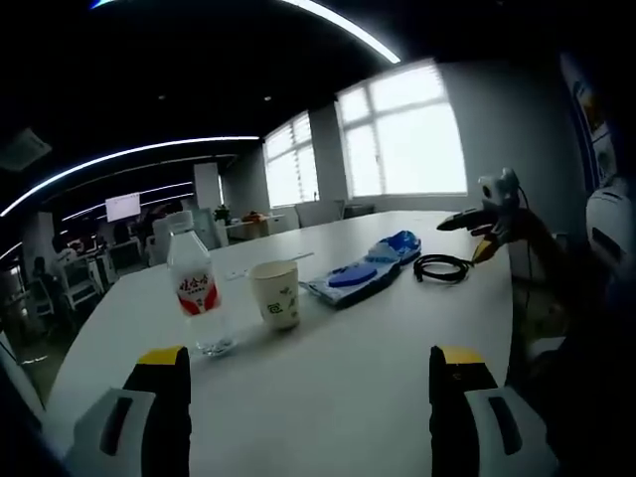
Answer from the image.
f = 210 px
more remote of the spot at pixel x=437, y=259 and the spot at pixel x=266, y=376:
The spot at pixel x=437, y=259.
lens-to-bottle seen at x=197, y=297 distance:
19.0 centimetres.
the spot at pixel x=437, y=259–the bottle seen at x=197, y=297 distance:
46.9 centimetres.
